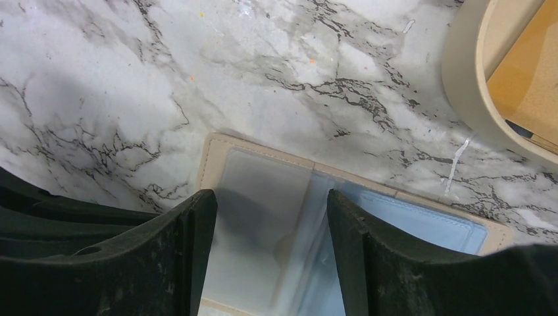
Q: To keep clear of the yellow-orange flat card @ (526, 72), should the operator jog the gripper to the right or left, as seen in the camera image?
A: left
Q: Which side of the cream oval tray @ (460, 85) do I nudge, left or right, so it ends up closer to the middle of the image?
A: right
